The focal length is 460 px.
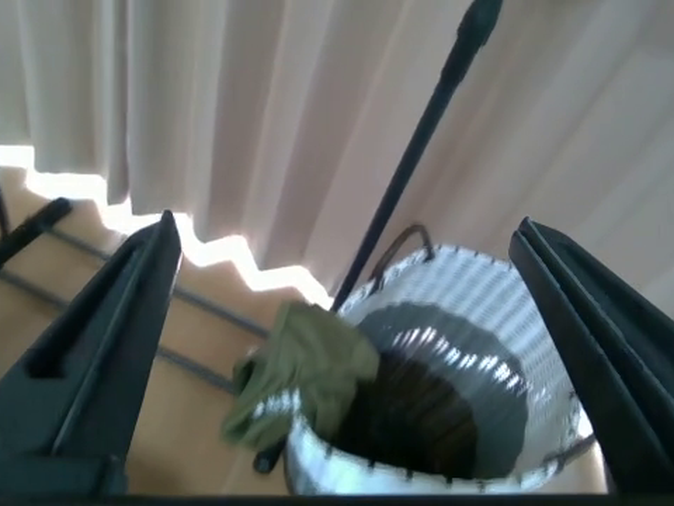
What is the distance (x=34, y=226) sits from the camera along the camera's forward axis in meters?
0.988

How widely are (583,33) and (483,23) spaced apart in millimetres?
372

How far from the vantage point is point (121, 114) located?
3.105ft

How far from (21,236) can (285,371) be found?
816 mm

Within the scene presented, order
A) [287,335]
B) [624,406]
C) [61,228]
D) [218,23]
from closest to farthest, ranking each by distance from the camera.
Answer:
[624,406] → [287,335] → [218,23] → [61,228]

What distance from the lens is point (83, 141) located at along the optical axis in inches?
39.22

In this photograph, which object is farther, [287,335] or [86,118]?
[86,118]

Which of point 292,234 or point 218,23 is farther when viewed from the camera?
point 292,234

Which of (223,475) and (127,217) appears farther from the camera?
(127,217)

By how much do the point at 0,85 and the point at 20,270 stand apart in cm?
41.8

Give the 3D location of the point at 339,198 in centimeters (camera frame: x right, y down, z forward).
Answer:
(0.4, -11.7, 99.5)

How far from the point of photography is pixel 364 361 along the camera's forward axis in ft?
1.672

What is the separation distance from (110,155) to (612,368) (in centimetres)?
109.8

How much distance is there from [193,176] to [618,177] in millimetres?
866

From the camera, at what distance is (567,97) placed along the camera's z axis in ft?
2.578

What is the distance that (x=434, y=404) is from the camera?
0.887 m

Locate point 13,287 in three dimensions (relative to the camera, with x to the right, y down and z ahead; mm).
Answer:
(-658, 70, 891)

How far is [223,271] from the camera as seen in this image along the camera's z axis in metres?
1.060

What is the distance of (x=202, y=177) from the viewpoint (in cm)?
99.4

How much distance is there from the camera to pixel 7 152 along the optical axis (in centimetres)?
107.4

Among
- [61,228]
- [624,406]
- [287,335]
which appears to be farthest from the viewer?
[61,228]

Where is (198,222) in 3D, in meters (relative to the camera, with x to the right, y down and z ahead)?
(-0.335, -0.073, 1.093)

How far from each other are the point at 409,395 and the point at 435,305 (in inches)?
7.52
